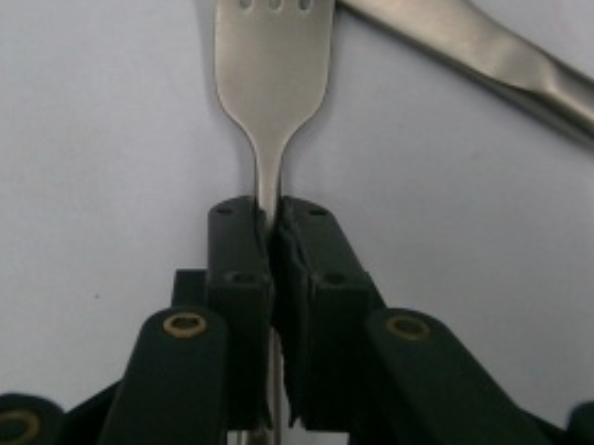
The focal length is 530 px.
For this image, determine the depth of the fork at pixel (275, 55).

roughly 8.6 cm

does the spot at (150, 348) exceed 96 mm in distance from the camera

no

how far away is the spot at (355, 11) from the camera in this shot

roughly 9.7 cm

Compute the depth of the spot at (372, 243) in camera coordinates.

roughly 11.6 cm

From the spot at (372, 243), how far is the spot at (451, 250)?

roughly 1.7 cm

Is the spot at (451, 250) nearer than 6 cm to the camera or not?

no

